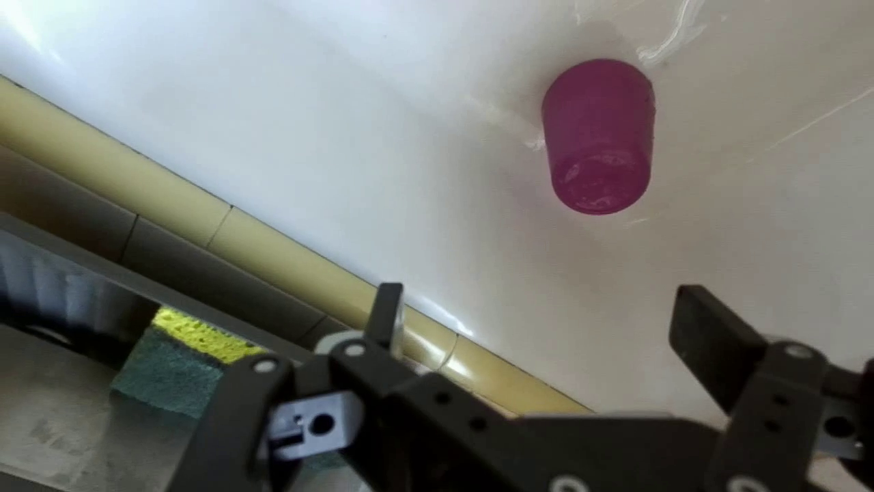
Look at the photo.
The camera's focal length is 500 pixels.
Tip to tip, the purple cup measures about 10 cm.
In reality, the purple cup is 6 cm wide.
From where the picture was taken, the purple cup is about 29 cm away.
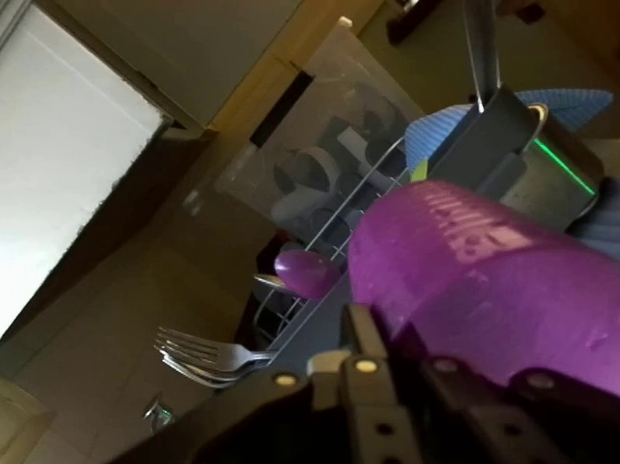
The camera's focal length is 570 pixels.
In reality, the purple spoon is 4 cm wide.
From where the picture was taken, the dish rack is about 42 cm away.
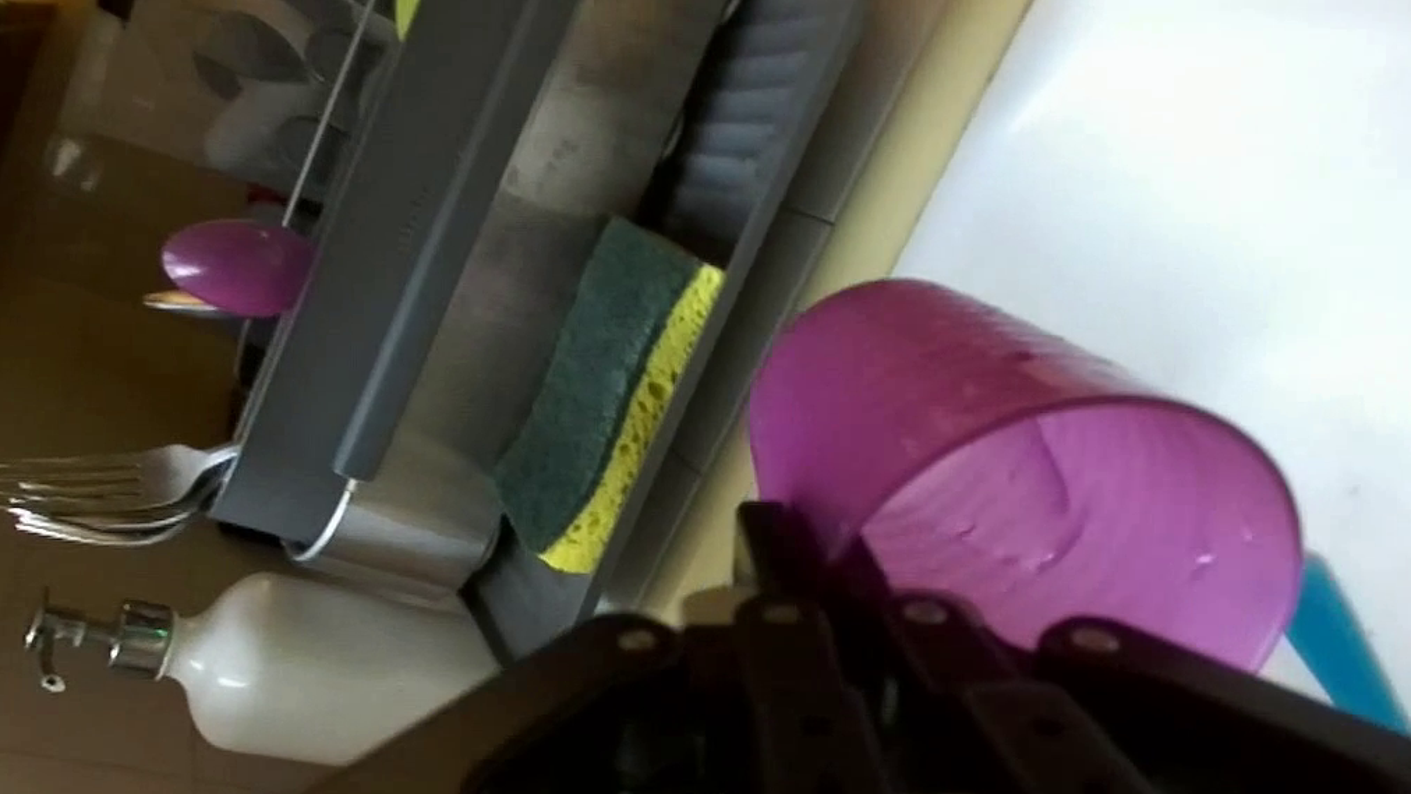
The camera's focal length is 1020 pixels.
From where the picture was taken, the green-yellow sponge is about 35 cm away.
